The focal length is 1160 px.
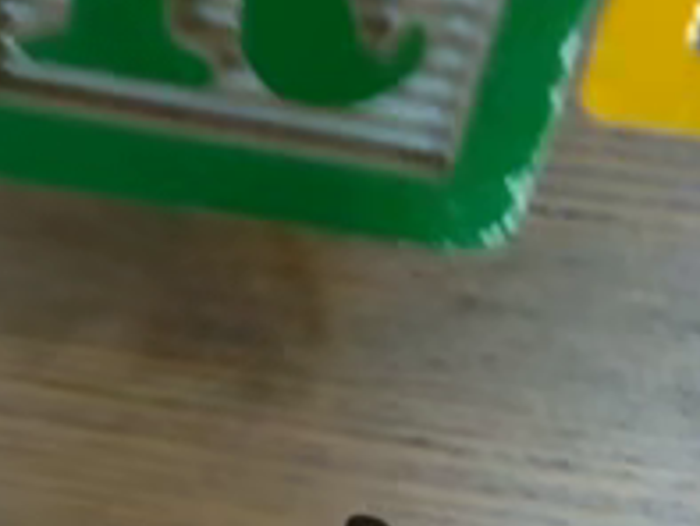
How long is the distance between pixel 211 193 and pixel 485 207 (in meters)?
0.013

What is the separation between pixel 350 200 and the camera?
0.184 ft

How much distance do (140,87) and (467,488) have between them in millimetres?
70

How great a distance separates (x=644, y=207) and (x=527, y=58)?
44mm

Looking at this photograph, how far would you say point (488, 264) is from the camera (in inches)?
3.80

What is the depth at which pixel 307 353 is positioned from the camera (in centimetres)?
10.3

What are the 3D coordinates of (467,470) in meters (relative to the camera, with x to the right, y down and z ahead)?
(0.010, 0.019, 0.111)

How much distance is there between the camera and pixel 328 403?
10.6 cm

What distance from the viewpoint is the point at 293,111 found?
53mm

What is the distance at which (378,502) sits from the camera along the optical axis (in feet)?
0.375

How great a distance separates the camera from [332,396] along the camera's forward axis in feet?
0.347

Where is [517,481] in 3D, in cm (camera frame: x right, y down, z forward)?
(1.5, 2.0, 11.2)

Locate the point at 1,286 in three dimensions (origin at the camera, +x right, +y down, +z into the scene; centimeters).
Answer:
(-3.1, 0.2, 9.9)

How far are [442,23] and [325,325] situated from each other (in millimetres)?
53

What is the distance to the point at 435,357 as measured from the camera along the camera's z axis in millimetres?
103

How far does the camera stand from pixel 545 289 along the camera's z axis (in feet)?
0.322

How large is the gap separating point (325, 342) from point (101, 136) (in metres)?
0.051
